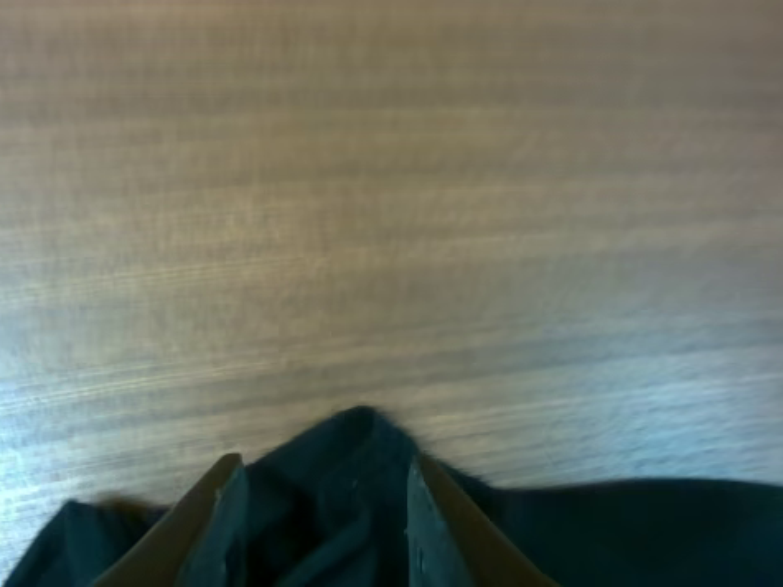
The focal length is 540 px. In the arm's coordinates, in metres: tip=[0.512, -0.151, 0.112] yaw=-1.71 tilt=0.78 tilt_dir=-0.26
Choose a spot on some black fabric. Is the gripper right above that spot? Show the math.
Black fabric: pixel (645, 531)
Where the gripper would land: (291, 472)
Gap right in the picture ≈ 0.148 m
Gap up in the picture ≈ -0.023 m
Picture right, in the arm's axes = (cos(yaw), sin(yaw)) = (cos(-1.71), sin(-1.71)) = (-0.139, -0.990)
Picture up, in the arm's axes = (-sin(yaw), cos(yaw)) = (0.990, -0.139)
Move = gap right * picture right + gap up * picture up = 0.148 * (-0.139, -0.990) + (-0.023) * (0.990, -0.139) = (-0.043, -0.143) m
Target = tip + move = (0.512, -0.151) + (-0.043, -0.143) = (0.469, -0.294) m
Length of the move = sqrt((-0.043)^2 + (-0.143)^2) = 0.149 m
Lined up (within 0.02 m)? 0.149 >= 0.02, so no
